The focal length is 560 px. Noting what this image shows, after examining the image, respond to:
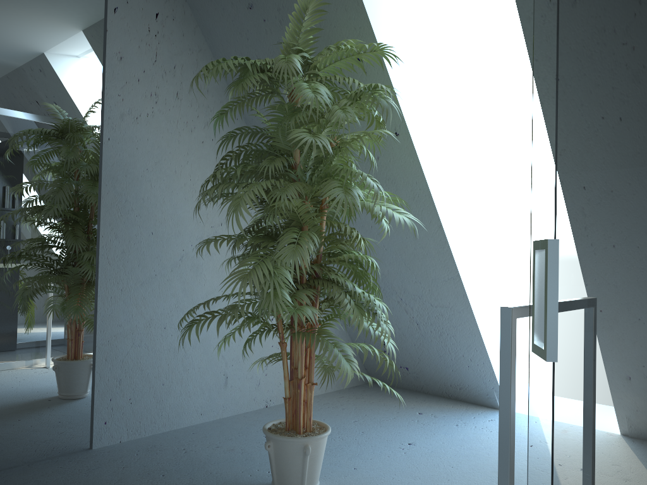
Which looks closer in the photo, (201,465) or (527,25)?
(527,25)

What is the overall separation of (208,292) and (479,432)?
174cm

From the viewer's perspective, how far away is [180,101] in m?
3.12

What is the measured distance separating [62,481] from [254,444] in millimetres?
911

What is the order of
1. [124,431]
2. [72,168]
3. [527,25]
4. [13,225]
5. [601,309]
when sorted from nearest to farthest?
[601,309], [527,25], [13,225], [72,168], [124,431]

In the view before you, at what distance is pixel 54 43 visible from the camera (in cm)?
264

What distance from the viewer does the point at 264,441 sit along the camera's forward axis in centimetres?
293

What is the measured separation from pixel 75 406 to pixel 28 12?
1854 mm

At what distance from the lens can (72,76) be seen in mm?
2701

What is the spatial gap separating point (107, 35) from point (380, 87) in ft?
5.32

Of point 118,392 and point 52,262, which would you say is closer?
point 52,262

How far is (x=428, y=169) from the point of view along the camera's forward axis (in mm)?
2935

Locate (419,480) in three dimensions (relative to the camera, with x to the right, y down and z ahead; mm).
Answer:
(424, 1046, 2465)

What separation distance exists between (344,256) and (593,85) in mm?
1601

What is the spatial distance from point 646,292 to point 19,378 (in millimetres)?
2601

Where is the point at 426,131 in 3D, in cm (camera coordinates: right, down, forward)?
(54, -58, 293)

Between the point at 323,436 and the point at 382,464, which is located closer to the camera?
the point at 323,436

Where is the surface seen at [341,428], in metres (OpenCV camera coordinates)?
(0.10, 1.06, 3.19)

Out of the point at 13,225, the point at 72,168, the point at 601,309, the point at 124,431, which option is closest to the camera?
the point at 601,309

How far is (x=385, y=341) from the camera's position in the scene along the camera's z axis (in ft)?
7.41

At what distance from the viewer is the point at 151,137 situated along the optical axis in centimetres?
300

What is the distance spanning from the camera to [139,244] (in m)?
2.94

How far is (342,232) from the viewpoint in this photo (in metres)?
2.53
